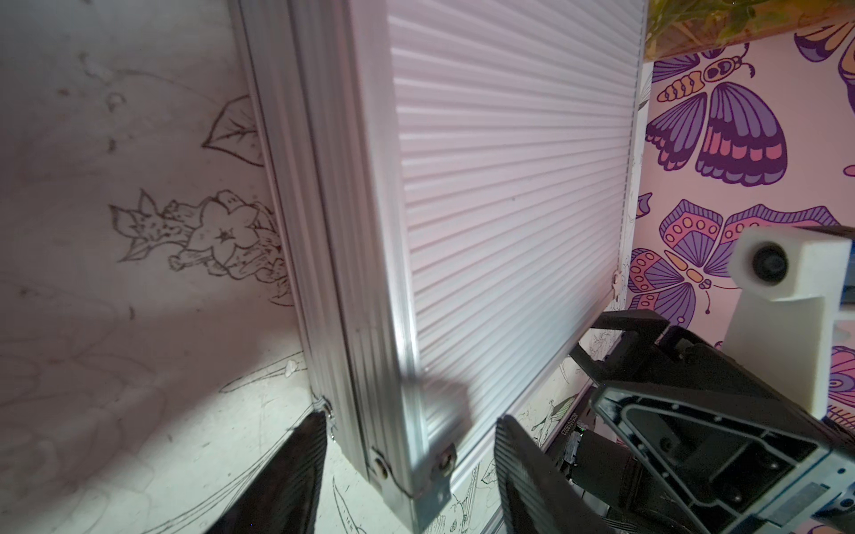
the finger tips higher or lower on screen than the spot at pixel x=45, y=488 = higher
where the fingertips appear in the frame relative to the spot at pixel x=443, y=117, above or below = below
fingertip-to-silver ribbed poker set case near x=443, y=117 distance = 86mm
